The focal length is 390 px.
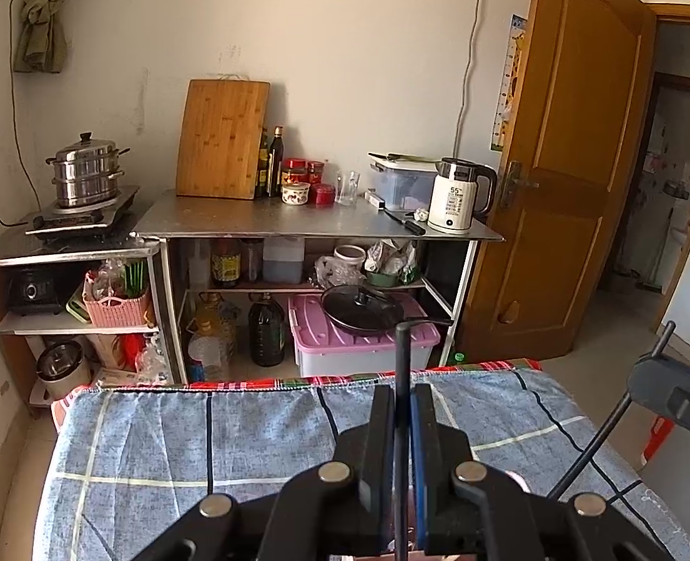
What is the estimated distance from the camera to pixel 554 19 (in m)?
1.009

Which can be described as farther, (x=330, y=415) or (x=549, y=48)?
(x=549, y=48)

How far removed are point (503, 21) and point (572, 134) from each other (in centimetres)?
61.5

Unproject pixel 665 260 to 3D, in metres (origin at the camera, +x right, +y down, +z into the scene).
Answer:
(3.183, -0.248, 2.871)

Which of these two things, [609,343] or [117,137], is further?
[609,343]

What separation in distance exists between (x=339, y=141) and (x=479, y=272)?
2.465ft

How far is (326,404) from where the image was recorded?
508 millimetres

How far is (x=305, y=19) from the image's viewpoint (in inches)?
46.97

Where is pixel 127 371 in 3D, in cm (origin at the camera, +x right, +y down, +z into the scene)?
(-87.8, 34.4, 132.7)

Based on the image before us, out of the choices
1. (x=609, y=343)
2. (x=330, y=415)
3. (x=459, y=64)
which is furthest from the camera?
(x=609, y=343)

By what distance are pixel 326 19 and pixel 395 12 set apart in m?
0.275

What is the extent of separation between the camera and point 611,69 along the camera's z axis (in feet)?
3.713

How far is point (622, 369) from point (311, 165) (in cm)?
200.7

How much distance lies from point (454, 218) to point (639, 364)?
3.716ft

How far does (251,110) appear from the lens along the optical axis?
1.261 m

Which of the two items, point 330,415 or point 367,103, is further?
point 367,103

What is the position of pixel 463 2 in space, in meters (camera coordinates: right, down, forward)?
(0.446, -1.180, 1.251)

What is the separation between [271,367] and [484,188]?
1.111 m

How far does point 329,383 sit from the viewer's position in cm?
55.4

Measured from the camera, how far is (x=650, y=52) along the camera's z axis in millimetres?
1107

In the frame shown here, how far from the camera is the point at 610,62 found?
111.9cm

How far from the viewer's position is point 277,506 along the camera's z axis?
66mm

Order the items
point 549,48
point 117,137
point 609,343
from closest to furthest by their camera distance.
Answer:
point 549,48
point 117,137
point 609,343
